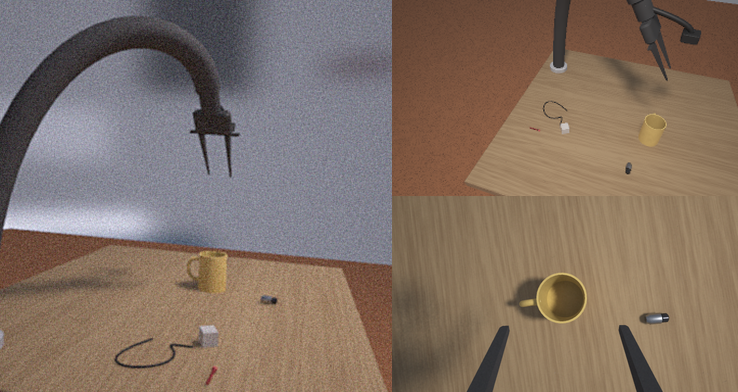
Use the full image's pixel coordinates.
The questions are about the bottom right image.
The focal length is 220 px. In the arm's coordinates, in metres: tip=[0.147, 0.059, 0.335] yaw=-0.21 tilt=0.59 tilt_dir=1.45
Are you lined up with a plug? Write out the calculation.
Plug: at (656, 318)
Spot straight below the gripper: (574, 309)
Gap right in the picture ≈ 0.146 m
Gap up in the picture ≈ -0.017 m
Picture right, in the arm's axes = (cos(yaw), sin(yaw)) = (cos(-0.21), sin(-0.21)) = (0.978, -0.208)
Picture up, in the arm's axes = (-sin(yaw), cos(yaw)) = (0.208, 0.978)
Move = gap right × picture right + gap up × picture up = 0.146 × (0.978, -0.208) + (-0.017) × (0.208, 0.978) = (0.139, -0.047) m
Target = tip + move = (0.147, 0.059) + (0.139, -0.047) = (0.286, 0.012) m
Distance to move = √(0.139² + (-0.047)²) = 0.147 m
Lined up (within 0.02 m)? 0.147 ≥ 0.02, so no
